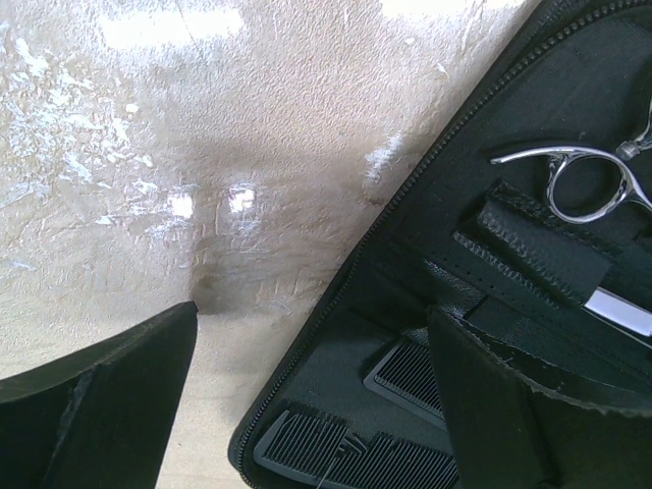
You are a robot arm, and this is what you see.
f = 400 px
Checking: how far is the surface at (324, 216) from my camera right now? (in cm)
14 centimeters
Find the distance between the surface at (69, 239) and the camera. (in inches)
5 inches
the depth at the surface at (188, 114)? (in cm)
12 centimeters
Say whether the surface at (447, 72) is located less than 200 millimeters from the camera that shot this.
yes
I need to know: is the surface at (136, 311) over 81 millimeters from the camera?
yes
